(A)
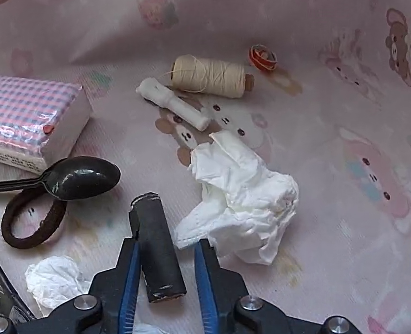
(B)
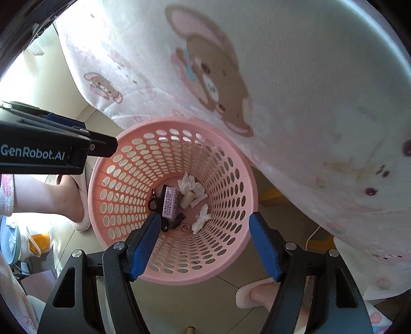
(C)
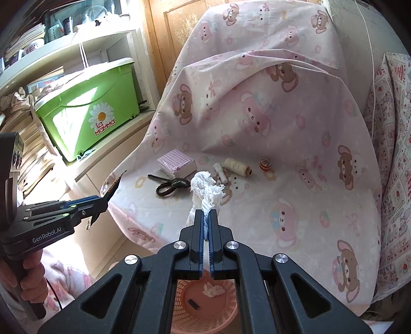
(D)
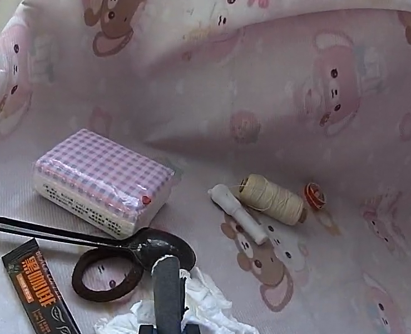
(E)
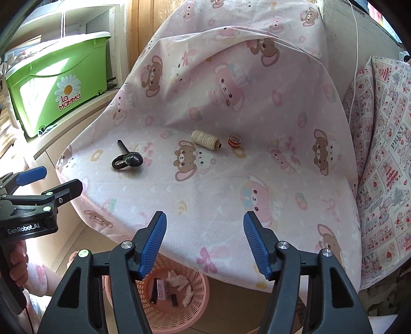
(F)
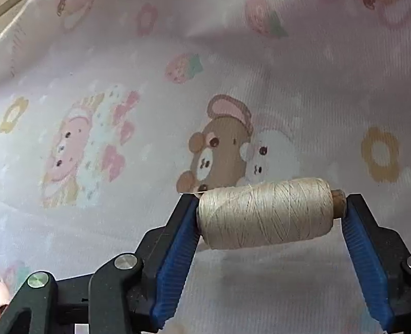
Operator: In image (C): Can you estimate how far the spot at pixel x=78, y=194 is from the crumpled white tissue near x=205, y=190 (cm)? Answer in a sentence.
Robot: A string stretched from the crumpled white tissue near x=205, y=190 to the spot at pixel x=78, y=194 would measure 51 cm.
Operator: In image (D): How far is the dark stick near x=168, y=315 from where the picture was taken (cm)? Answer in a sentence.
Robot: The depth of the dark stick near x=168, y=315 is 11 cm.
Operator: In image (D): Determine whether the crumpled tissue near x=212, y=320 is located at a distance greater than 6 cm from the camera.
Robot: yep
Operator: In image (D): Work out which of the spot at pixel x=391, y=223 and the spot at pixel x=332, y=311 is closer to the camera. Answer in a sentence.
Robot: Between the spot at pixel x=391, y=223 and the spot at pixel x=332, y=311, the one more in the foreground is the spot at pixel x=332, y=311.
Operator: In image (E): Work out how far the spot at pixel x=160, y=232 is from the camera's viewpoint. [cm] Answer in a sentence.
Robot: Along the camera's viewing axis, the spot at pixel x=160, y=232 is 10 cm out.
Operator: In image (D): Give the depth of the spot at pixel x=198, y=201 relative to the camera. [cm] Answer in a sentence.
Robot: The spot at pixel x=198, y=201 has a depth from the camera of 24 cm.
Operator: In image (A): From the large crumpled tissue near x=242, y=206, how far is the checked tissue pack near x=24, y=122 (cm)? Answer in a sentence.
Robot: Between the large crumpled tissue near x=242, y=206 and the checked tissue pack near x=24, y=122, the distance is 12 cm.
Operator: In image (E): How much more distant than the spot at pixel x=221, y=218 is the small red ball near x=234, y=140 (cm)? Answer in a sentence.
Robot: The camera's distance to the small red ball near x=234, y=140 is greater than its distance to the spot at pixel x=221, y=218 by 10 cm.
